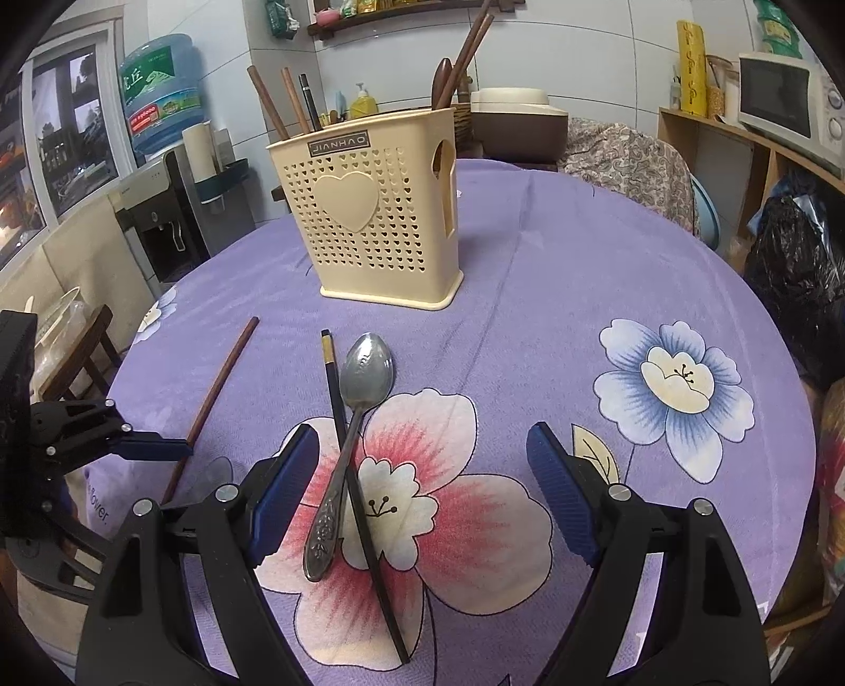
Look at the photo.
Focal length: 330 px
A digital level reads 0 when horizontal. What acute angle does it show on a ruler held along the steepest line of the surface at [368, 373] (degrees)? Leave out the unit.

22

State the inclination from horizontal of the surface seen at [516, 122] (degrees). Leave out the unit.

81

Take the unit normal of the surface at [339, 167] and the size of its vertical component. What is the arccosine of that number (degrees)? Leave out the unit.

90

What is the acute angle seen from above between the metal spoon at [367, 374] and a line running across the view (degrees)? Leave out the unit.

87

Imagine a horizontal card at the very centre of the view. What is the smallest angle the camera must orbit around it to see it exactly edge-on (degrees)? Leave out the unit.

44

